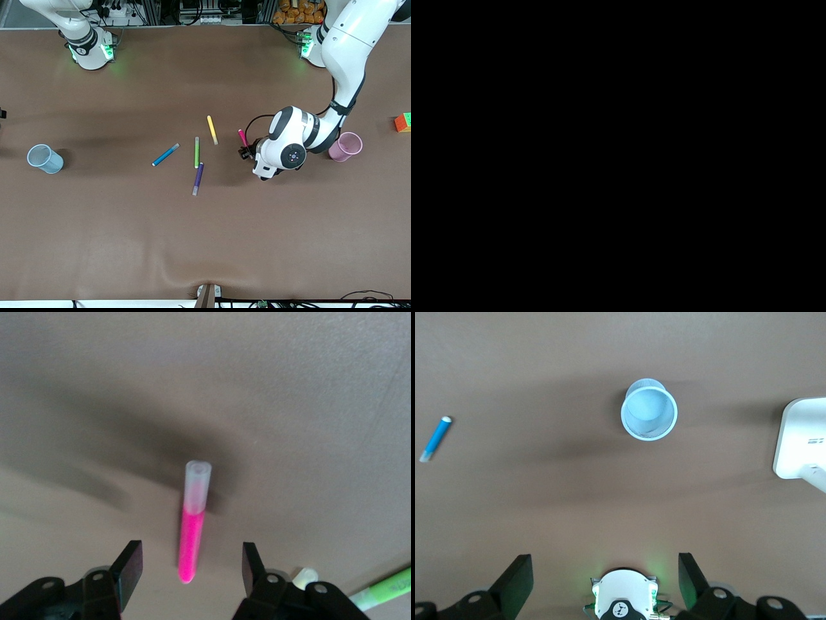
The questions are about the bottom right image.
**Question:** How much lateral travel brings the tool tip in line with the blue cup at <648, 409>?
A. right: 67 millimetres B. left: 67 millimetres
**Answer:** A.

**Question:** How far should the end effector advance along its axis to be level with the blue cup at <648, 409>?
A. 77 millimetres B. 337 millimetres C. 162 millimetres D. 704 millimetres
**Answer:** B.

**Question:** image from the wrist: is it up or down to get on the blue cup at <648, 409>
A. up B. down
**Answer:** A.

